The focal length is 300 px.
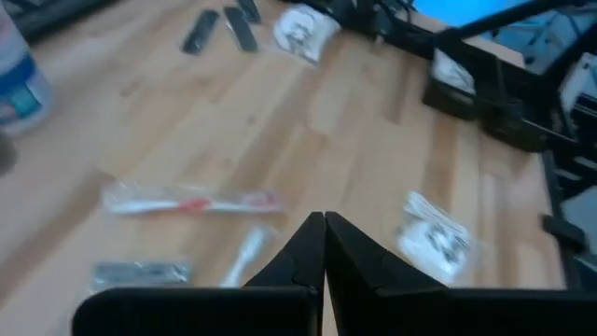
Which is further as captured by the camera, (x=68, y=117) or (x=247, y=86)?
(x=247, y=86)

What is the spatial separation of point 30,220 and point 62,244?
3.9cm

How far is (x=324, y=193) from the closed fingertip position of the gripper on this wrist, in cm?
24.5

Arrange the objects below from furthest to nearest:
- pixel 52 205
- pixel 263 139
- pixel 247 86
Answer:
pixel 247 86, pixel 263 139, pixel 52 205

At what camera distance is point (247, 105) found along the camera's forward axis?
1.347ft

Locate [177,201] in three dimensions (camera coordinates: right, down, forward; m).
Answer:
(-0.126, 0.031, 0.309)

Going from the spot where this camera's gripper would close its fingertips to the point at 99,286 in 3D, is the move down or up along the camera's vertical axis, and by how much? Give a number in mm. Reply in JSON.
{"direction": "down", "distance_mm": 77}

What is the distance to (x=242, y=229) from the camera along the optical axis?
1.007 ft

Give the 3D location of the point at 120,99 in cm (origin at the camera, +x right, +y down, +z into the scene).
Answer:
(-22.3, -8.9, 37.2)

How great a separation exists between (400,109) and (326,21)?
20.8 centimetres

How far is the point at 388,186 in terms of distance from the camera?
380mm

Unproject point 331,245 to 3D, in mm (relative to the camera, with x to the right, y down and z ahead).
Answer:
(9, 21, 85)

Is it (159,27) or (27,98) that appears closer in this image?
(27,98)

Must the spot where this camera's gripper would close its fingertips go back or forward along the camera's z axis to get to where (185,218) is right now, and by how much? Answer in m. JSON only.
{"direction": "forward", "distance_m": 0.191}

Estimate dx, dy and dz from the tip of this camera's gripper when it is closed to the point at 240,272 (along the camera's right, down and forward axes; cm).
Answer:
(-6.6, 7.5, 17.1)

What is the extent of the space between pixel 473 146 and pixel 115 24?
57.7 centimetres

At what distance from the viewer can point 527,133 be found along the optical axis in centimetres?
44.9

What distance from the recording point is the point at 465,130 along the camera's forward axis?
48.0 centimetres

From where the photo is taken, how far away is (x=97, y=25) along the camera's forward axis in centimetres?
44.3

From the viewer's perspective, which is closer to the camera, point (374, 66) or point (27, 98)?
point (27, 98)

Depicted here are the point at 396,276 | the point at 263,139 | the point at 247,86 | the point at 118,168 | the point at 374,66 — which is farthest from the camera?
the point at 374,66

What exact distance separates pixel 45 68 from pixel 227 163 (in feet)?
0.872

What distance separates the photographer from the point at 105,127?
1.128ft

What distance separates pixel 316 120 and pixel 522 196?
12.17 inches

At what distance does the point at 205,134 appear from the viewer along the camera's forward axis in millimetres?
368

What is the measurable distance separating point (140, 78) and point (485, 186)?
1.614 feet

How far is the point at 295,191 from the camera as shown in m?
0.346
